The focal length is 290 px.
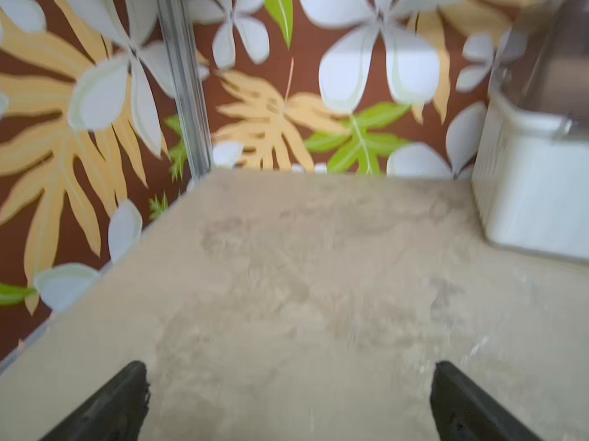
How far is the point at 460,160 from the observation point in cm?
49.8

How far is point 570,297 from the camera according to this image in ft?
0.874

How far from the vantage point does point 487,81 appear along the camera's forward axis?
0.434 m

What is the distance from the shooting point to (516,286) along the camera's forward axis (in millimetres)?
280

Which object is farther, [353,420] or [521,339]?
[521,339]

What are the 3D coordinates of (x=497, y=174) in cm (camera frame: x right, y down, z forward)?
(21.4, -4.6, 30.7)

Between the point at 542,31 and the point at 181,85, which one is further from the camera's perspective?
the point at 181,85

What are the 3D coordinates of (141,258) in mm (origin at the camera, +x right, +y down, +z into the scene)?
(-178, 41, 332)

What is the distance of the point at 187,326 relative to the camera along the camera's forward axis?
25.4cm

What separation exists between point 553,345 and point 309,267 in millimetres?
208

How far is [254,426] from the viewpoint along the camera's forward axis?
18.9 centimetres

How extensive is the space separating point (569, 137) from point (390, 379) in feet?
0.783

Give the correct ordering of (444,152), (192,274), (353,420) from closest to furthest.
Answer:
(353,420)
(192,274)
(444,152)

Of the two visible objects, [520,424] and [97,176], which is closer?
[520,424]

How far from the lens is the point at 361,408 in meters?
0.196

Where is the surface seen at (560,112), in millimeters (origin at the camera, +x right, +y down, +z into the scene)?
(222, -85, 244)

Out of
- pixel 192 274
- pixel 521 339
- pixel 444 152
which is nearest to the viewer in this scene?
pixel 521 339

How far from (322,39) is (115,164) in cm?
35.4

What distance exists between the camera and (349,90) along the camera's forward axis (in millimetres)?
479

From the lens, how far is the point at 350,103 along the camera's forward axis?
0.489 m

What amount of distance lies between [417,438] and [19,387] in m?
0.283

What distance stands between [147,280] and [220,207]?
151 mm

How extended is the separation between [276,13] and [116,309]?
44.1cm
